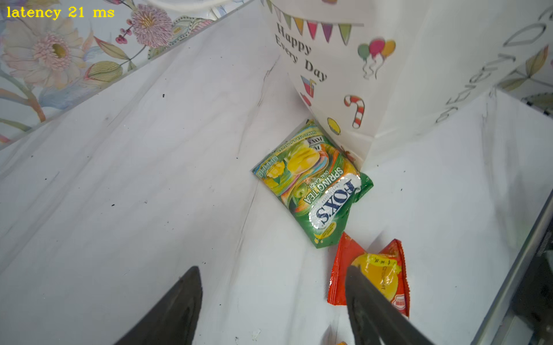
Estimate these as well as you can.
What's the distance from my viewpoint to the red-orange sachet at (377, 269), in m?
around 0.234 m
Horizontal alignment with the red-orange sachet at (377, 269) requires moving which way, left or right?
right
